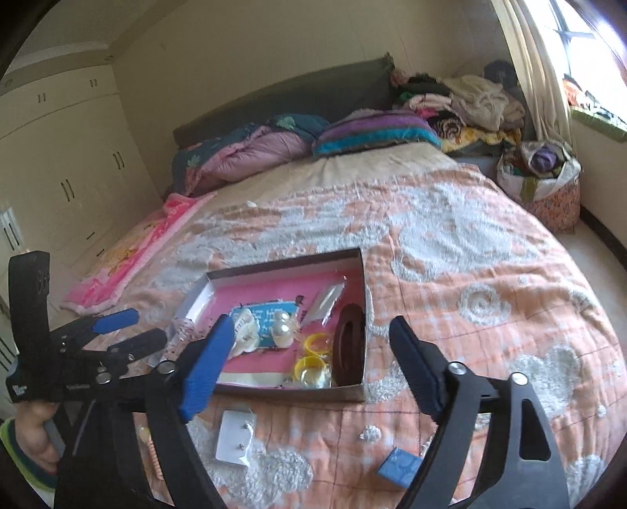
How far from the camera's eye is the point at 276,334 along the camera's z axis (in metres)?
0.273

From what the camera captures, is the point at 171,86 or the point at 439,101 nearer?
the point at 439,101

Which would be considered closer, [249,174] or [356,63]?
[249,174]

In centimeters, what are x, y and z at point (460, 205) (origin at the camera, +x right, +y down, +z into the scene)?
(32.0, -11.0, 43.7)

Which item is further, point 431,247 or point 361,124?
point 361,124

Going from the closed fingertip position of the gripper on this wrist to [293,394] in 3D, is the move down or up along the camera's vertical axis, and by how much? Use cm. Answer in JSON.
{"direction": "down", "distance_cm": 9.5}

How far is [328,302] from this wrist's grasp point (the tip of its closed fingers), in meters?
0.182

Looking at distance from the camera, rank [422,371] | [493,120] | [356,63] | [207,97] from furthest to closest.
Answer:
[207,97]
[356,63]
[493,120]
[422,371]

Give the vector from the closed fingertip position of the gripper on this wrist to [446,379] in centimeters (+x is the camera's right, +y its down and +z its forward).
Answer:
(4.6, 0.7, -6.2)

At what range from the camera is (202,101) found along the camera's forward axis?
187.1cm

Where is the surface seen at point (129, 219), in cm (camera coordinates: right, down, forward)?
(-202.8, -41.1, 208.8)

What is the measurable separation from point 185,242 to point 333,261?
56.6 centimetres

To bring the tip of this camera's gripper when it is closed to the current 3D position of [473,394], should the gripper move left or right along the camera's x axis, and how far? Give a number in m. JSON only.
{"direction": "right", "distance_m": 0.051}

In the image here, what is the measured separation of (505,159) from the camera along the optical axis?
3.249 ft

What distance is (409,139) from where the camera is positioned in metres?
0.972

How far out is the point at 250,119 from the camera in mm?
1813

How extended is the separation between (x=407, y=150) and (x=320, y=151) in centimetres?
42.7

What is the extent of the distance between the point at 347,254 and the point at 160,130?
2.810 metres

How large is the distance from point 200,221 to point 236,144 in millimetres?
653

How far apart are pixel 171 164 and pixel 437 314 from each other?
291.6cm

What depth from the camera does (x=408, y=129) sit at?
3.148ft

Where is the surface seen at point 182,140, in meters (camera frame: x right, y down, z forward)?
(-1.310, -1.178, 1.980)

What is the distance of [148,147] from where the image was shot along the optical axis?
215.2 centimetres

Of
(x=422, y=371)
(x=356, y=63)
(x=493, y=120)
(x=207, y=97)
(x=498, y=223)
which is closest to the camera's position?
(x=422, y=371)

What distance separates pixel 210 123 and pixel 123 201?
4.277ft

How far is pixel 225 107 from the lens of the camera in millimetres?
1819

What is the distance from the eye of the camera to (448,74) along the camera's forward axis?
1338mm
